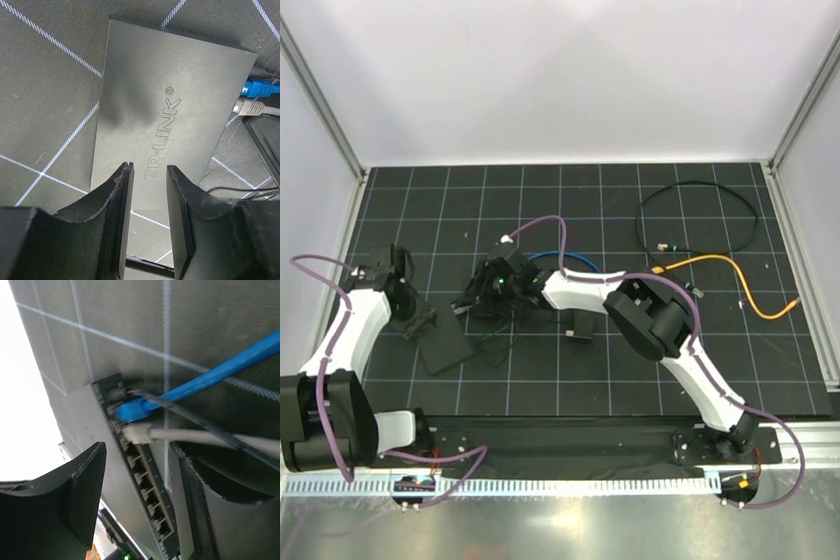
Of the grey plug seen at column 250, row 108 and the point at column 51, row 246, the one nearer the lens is the point at column 51, row 246.
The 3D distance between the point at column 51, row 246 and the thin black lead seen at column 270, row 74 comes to 18 cm.
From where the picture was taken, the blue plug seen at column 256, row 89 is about 17 cm away.
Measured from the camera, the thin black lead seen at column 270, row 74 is 17 cm away.
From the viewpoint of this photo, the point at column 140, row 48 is 14 cm away.
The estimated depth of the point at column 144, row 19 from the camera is 15 cm.
